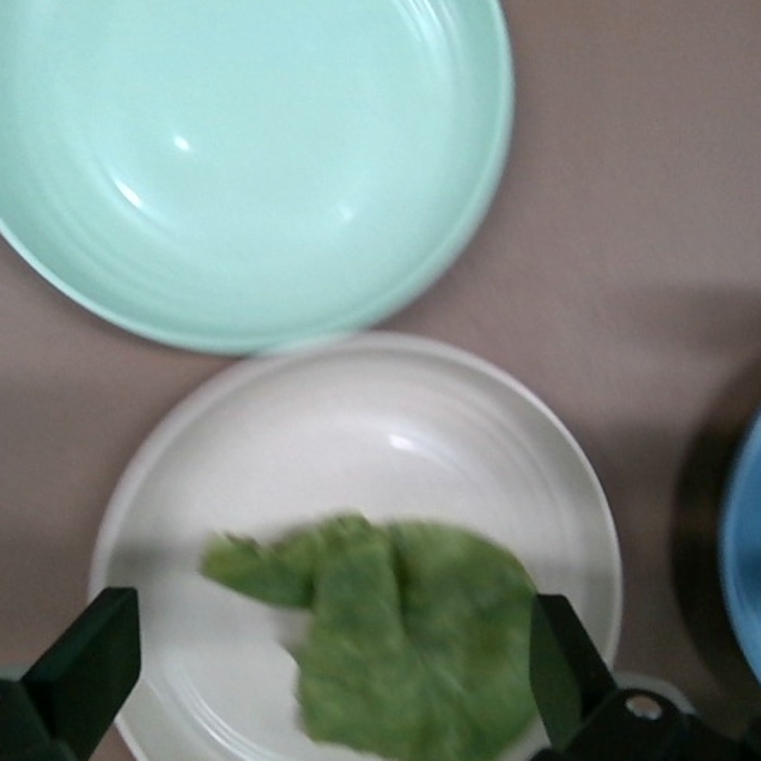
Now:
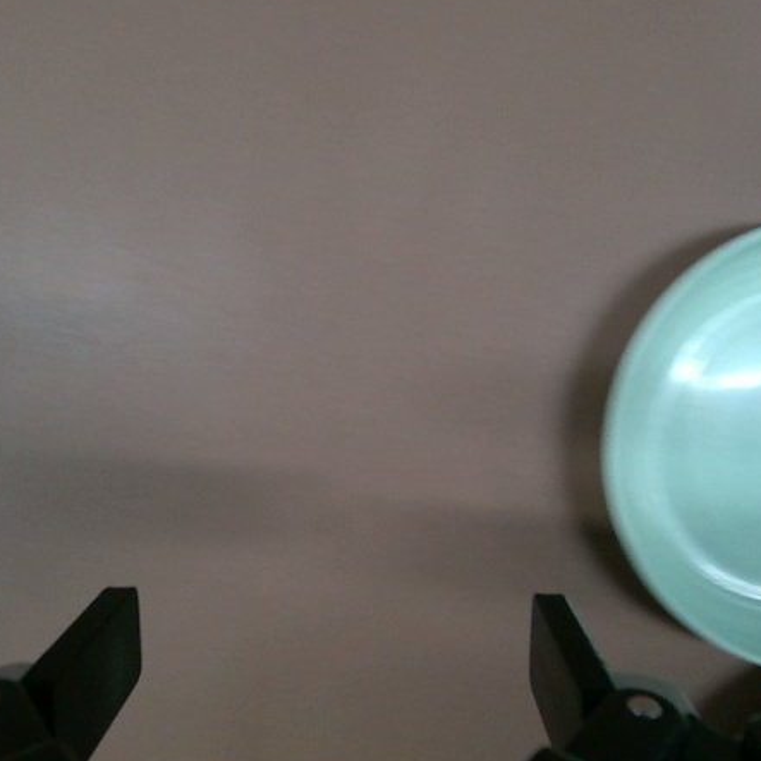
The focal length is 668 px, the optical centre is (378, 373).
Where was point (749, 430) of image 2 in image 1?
[171, 76]
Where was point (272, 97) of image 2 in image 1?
out of view
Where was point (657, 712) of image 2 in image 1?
on the gripper
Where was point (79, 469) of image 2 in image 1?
out of view
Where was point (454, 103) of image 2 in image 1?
out of view
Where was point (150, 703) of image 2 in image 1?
out of view
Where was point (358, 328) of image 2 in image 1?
out of view
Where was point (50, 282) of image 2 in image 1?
out of view
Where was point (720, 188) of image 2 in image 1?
out of view
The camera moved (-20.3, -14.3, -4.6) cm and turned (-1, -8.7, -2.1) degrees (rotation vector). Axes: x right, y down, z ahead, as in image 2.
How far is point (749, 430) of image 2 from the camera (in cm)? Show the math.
In image 1: (171, 76)
Lens distortion: small
Corrected for the turn = (171, 76) rotated by (1, 8.7, 2.1) degrees = (288, 67)
Shift in x = 288 − 749 = -461 px
Pixels from centre = 288 − 378 = -90 px
Depth = (focal length × move right − pixels from centre × move ahead) ÷ shift = (668 × (-20.3) − (-90) × (-4.6)) ÷ (-461) = (-13560.4 − 414) ÷ (-461) = -13974.4 ÷ (-461) = 30.3 cm
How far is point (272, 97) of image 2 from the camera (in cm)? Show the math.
In image 1: out of view, so can't triangulate
Estimated depth ≈ 30.1 cm
